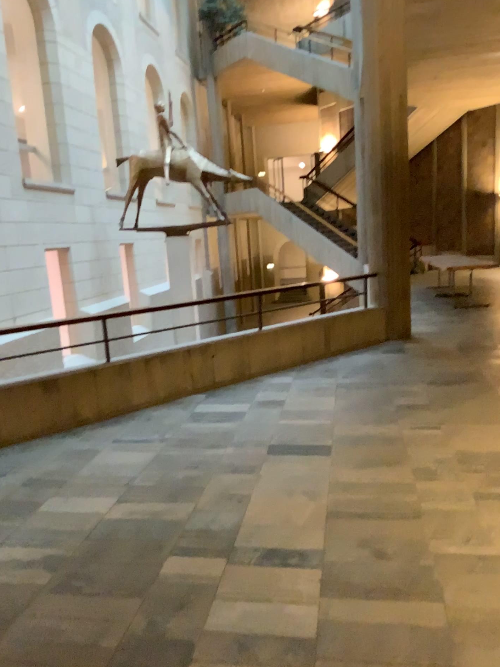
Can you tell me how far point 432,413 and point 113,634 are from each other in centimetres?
310

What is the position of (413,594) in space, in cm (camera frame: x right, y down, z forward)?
(69, 110, 236)

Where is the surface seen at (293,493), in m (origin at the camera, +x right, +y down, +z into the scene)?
(0.26, 0.95, 3.34)

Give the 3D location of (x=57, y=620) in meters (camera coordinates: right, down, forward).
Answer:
(-0.80, 1.20, 2.34)

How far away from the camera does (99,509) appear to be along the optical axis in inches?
130

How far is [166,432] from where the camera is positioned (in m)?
4.53

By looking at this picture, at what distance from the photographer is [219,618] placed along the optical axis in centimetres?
228

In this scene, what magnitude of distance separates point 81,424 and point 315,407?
204 cm

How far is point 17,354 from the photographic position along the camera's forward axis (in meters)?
4.73

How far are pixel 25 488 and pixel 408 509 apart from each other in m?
2.39

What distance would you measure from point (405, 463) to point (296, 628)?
169 cm

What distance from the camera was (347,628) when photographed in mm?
2184

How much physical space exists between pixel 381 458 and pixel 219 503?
117 centimetres

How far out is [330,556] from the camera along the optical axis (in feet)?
8.74

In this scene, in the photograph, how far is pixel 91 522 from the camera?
3.14m

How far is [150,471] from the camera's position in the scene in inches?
148

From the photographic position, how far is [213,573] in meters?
2.59

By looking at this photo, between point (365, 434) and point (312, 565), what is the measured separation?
171cm
